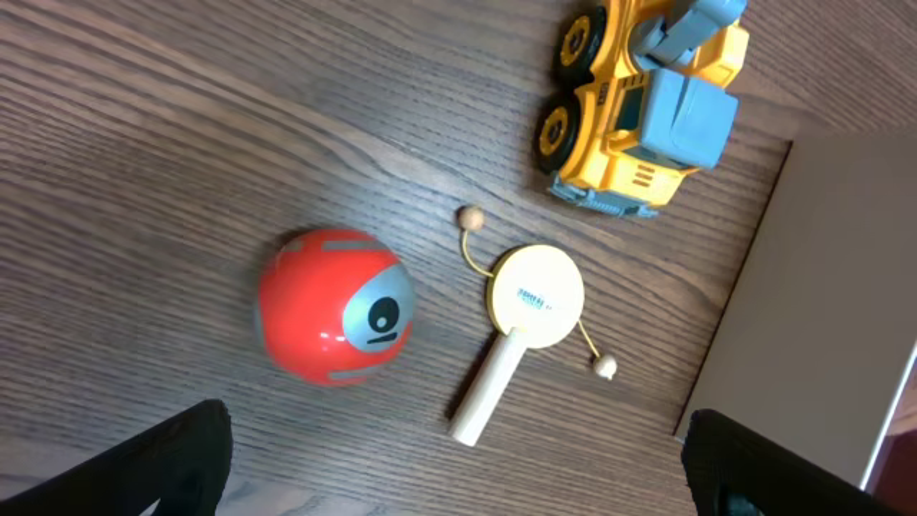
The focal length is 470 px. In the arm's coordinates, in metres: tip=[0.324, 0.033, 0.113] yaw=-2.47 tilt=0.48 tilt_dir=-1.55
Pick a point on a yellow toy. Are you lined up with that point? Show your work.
Yellow toy: at (635, 129)
Going straight down, the gripper lands at: (396, 337)
Gap right in the image: about 0.089 m
Gap up in the image: about 0.077 m
Image right, in the arm's axes = (cos(yaw), sin(yaw)) = (cos(-2.47), sin(-2.47)) = (-0.783, -0.622)
Image up, in the arm's axes = (-sin(yaw), cos(yaw)) = (0.622, -0.783)
Move = gap right * image right + gap up * image up = 0.089 * (-0.783, -0.622) + 0.077 * (0.622, -0.783) = (-0.022, -0.116) m
Target = tip + move = (0.324, 0.033) + (-0.022, -0.116) = (0.302, -0.083) m
Length of the move = sqrt((-0.022)^2 + (-0.116)^2) = 0.118 m
Lined up (within 0.02 m)? 0.118 >= 0.02, so no
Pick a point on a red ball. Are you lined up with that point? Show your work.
Red ball: at (335, 294)
Going straight down, the gripper lands at: (396, 337)
Gap right in the image: about -0.021 m
Gap up in the image: about 0.018 m
Image right, in the arm's axes = (cos(yaw), sin(yaw)) = (cos(-2.47), sin(-2.47)) = (-0.783, -0.622)
Image up, in the arm's axes = (-sin(yaw), cos(yaw)) = (0.622, -0.783)
Move = gap right * image right + gap up * image up = -0.021 * (-0.783, -0.622) + 0.018 * (0.622, -0.783) = (0.028, -0.001) m
Target = tip + move = (0.324, 0.033) + (0.028, -0.001) = (0.352, 0.032) m
Length of the move = sqrt(0.028^2 + (-0.001)^2) = 0.028 m
Lined up (within 0.02 m)? 0.028 >= 0.02, so no
